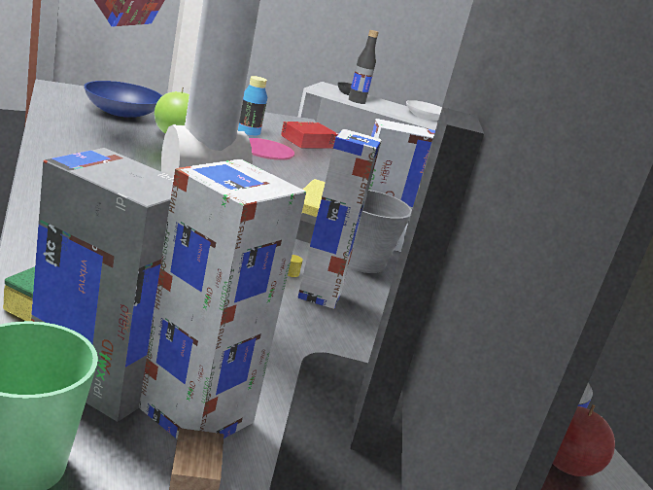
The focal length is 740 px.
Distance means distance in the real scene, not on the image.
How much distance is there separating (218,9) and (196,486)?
380 mm

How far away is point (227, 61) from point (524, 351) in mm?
435

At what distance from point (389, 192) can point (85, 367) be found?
1.835ft

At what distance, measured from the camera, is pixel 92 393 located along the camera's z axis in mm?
573

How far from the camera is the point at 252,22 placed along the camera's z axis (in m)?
0.632

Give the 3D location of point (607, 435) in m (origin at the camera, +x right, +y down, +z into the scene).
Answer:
(0.235, 0.159, 0.621)

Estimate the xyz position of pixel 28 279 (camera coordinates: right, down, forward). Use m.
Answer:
(-0.271, 0.031, 0.666)

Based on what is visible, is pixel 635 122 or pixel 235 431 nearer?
pixel 635 122

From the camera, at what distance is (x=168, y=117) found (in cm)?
121.0

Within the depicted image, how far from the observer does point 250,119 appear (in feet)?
4.446

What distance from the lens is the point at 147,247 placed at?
51.5 cm

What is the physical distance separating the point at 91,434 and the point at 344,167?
0.361m

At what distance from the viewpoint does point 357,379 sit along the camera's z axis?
68.3 cm

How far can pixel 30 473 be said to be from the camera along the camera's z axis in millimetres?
472

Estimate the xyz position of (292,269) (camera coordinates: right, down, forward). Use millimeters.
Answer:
(-39, 29, 864)

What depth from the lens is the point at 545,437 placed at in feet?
0.793

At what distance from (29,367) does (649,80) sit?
0.443 m

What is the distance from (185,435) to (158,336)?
76 millimetres

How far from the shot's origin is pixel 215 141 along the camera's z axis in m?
0.659
